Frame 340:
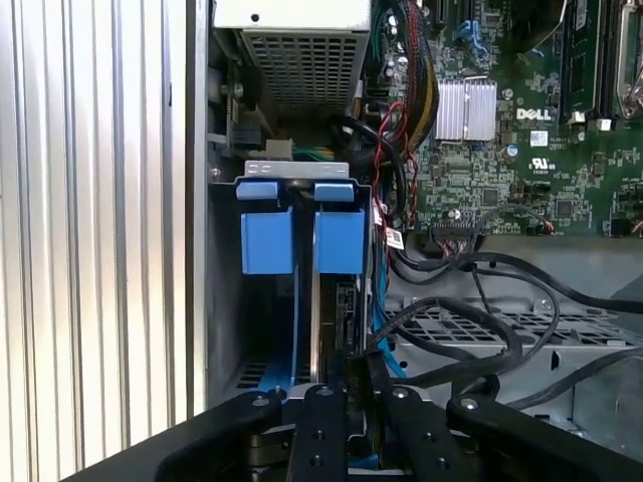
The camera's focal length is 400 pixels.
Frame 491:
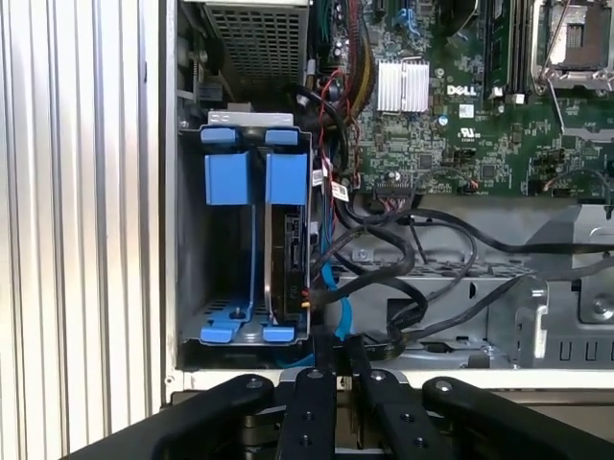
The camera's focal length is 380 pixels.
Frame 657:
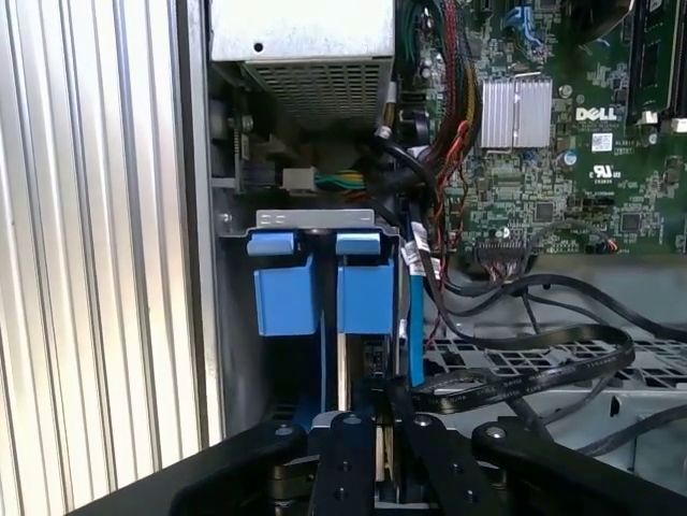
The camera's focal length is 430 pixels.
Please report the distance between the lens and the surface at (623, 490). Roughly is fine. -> 8 cm
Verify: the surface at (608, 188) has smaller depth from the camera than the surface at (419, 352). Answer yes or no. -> no
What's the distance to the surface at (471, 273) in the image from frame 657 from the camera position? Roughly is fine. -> 30 cm
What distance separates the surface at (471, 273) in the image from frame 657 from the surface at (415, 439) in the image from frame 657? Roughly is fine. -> 22 cm
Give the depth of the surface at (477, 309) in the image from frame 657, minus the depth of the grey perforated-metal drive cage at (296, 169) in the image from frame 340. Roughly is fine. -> 14 cm
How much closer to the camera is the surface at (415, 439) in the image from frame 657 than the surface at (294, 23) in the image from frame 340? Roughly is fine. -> 6 cm
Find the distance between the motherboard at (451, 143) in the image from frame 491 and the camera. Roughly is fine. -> 34 cm
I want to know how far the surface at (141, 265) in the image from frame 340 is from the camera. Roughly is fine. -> 33 cm
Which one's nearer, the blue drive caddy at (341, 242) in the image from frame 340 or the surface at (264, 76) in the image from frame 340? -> the blue drive caddy at (341, 242) in the image from frame 340
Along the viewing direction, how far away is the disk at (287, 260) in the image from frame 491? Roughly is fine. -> 21 cm
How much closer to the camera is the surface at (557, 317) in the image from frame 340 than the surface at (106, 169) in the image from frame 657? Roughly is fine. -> 5 cm
